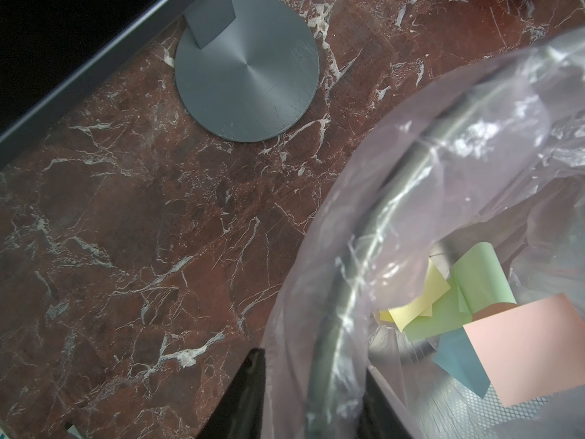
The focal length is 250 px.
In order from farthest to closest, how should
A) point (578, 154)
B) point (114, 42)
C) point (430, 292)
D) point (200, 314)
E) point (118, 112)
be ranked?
point (118, 112) → point (200, 314) → point (430, 292) → point (114, 42) → point (578, 154)

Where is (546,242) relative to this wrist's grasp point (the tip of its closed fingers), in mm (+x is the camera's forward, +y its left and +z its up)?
(68, -173, 35)

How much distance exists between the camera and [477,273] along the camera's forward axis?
212 mm

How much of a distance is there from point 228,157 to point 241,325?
0.21 meters

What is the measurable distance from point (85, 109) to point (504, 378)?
0.54 m

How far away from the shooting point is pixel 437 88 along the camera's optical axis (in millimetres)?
71

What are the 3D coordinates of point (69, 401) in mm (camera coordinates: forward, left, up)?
(328, 288, -220)

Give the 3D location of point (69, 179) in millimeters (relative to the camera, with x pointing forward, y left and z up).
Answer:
(349, 306, 52)

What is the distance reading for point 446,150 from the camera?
63mm

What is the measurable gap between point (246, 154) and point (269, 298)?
187mm

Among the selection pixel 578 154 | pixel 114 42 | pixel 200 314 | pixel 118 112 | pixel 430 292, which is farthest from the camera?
pixel 118 112

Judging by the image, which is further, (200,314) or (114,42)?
(200,314)

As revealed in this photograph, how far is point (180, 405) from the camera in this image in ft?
1.06

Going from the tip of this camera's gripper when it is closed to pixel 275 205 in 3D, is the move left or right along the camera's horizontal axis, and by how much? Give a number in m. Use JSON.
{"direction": "left", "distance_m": 0.026}

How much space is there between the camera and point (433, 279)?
247 millimetres

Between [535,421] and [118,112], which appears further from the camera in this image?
[118,112]

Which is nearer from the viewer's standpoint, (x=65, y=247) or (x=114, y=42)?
(x=114, y=42)

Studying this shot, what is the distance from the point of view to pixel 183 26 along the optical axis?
359mm

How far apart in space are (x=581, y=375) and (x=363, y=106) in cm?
32.5

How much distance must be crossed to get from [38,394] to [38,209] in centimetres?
22.7

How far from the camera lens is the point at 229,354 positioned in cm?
32.6

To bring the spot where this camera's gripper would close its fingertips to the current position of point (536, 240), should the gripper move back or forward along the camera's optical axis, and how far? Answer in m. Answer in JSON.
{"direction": "forward", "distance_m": 0.075}

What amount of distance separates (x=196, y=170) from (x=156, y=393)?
279 mm

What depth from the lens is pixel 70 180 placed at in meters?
0.35

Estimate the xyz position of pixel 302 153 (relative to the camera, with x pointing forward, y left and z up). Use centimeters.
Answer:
(34.3, -1.4, 8.6)

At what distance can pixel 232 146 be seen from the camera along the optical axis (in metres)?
0.35

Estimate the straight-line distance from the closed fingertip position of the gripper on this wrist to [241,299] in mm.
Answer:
252
